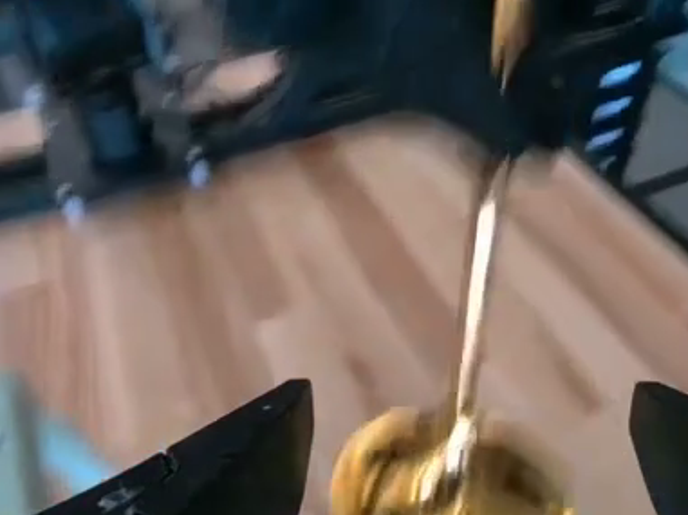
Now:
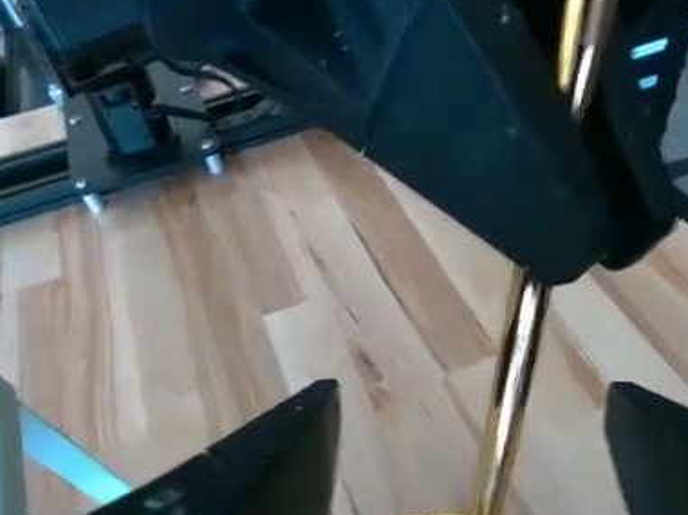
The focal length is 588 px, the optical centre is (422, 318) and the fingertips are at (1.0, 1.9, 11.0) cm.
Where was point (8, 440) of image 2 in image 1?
[28, 444]
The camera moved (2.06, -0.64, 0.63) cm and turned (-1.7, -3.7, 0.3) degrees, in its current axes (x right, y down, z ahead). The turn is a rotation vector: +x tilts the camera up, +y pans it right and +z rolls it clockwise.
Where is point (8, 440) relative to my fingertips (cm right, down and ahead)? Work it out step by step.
Match in image 1: (28, 444)
Lens distortion: small
Corrected for the turn = (28, 444) rotated by (1.7, 3.7, -0.3) degrees = (83, 423)
Shift in x = 83 - 8 = 75 px
Pixels from centre = 83 - 422 = -339 px
Depth = (focal length * move right - pixels from centre * move ahead) / shift = (588 * 2.06 - (-339) * 0.63) / 75 = (1211.28 - (-213.57)) / 75 = 1424.85 / 75 = 19.0 cm
Right of the camera: about -13.6 cm
Down from the camera: about 4.0 cm
Offset = (right, down, depth) - fingertips = (-13.6, 4.0, 19.0) - (1.0, 1.9, 11.0) = (-14.6, 2.1, 8.0) cm
Is that point where the fingertips would close? no
